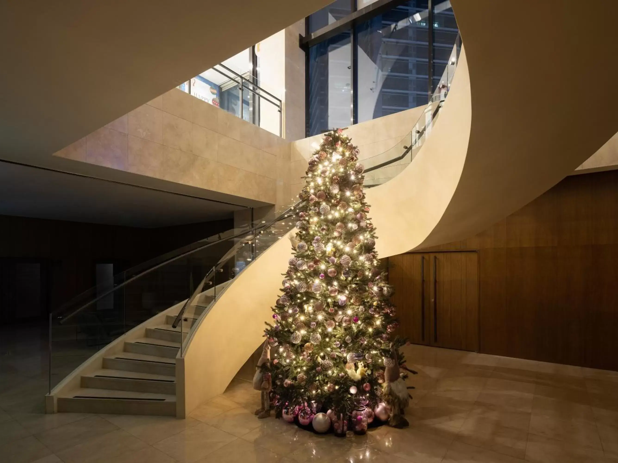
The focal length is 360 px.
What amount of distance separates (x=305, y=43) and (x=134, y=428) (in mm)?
10638

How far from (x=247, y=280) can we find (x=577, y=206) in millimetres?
6120

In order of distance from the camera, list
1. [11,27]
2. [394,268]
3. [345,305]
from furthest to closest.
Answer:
[394,268] > [345,305] > [11,27]

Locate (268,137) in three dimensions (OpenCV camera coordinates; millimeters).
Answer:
(-988, -2293, 8932)

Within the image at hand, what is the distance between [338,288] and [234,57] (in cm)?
884

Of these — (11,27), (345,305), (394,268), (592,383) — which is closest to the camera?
(11,27)

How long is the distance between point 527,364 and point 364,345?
177 inches

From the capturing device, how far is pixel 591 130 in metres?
2.80

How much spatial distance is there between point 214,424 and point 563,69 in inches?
184

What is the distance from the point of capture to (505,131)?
271 centimetres

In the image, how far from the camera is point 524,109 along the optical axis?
245cm

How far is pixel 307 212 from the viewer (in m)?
4.65

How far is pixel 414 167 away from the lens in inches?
185

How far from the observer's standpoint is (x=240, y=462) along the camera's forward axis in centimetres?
346

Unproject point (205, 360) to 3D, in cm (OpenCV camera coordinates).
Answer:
(-141, 176, 500)

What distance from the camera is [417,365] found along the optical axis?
22.1ft

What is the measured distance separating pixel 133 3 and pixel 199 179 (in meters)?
5.08

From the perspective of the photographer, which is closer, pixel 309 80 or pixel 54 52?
pixel 54 52

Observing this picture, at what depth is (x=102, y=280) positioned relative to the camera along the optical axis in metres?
12.3

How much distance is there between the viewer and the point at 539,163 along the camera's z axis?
3349 mm

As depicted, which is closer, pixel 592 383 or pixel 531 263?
pixel 592 383

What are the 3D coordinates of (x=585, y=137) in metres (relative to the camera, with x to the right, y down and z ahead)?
(2.25, -0.77, 2.92)

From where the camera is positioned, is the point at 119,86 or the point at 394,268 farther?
the point at 394,268
